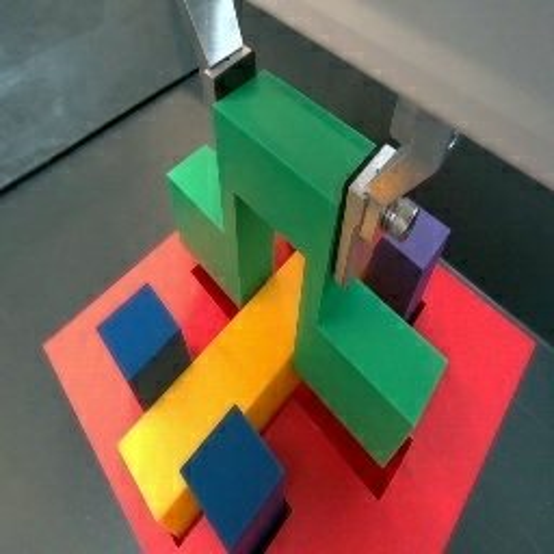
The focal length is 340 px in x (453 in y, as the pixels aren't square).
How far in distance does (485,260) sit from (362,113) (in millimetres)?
151

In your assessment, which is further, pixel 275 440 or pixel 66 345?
pixel 66 345

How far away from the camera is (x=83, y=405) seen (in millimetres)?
201

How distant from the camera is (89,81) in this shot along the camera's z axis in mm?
401

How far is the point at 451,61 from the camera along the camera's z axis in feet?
0.207

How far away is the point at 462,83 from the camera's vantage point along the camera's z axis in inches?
2.50

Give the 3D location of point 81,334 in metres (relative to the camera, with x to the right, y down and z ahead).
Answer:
(-0.127, 0.029, 0.224)

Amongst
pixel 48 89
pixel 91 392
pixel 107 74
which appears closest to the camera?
pixel 91 392

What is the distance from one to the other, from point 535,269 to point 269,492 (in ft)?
0.841

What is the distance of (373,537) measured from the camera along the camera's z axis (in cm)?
16.8

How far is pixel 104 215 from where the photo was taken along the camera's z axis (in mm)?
347

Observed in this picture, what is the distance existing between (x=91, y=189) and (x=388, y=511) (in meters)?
0.358

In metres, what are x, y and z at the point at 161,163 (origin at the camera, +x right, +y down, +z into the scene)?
(-0.125, -0.097, 0.383)

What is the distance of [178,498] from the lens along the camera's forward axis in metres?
0.153

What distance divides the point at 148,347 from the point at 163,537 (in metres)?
0.075

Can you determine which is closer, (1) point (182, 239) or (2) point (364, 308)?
(2) point (364, 308)

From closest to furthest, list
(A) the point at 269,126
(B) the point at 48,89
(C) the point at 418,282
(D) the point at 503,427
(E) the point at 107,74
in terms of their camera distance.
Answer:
(A) the point at 269,126 → (C) the point at 418,282 → (D) the point at 503,427 → (B) the point at 48,89 → (E) the point at 107,74

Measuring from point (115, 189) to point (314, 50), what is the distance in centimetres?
23.7

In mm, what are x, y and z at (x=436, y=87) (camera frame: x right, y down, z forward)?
(33, -28, 67)

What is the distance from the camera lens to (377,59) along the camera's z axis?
0.240 feet

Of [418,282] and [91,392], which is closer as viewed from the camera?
[418,282]

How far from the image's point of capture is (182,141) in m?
0.400

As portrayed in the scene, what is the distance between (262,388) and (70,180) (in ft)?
1.045
